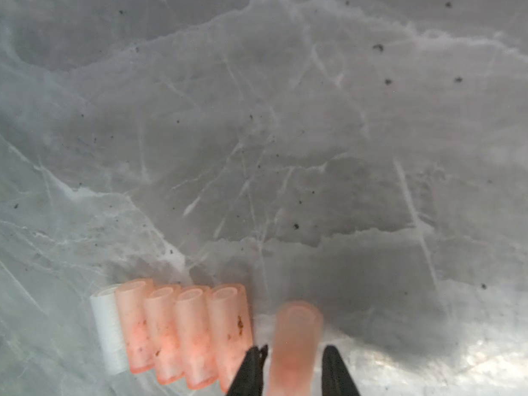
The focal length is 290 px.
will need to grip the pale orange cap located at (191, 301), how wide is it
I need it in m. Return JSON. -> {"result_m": 0.013}
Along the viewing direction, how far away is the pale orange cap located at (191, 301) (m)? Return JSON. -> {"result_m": 0.116}
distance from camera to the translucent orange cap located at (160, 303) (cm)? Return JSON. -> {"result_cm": 12.0}
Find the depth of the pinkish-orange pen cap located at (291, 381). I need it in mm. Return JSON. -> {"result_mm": 105}
